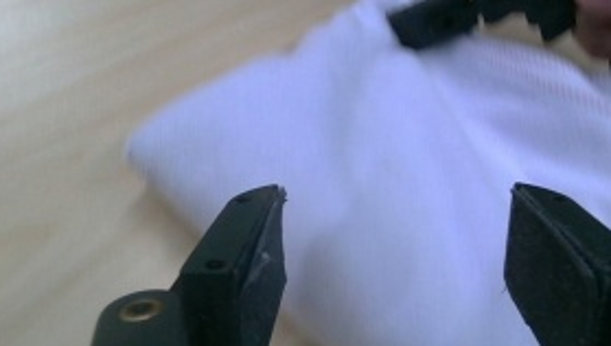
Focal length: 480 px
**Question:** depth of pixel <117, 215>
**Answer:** Approx. 0.184 m

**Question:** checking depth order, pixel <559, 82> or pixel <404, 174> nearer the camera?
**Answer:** Pixel <404, 174>

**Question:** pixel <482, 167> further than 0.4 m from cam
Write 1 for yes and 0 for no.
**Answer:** 0

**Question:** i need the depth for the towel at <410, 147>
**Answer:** Approx. 0.194 m

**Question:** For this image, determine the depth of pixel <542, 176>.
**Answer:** Approx. 0.199 m

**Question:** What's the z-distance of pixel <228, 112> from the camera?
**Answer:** Approx. 0.185 m

